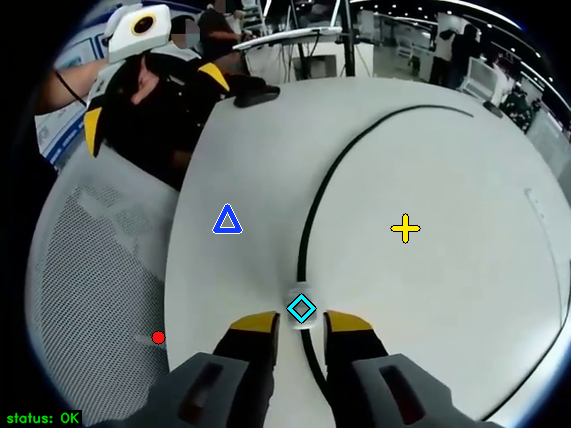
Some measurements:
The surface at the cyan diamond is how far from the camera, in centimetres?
11.3 cm
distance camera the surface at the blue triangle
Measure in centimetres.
18.6 cm
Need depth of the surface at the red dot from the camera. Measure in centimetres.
15.0 cm
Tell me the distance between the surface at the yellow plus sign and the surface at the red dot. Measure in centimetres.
29.5 cm
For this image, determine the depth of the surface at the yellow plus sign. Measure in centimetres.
15.2 cm
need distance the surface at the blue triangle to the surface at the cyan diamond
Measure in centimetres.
11.9 cm
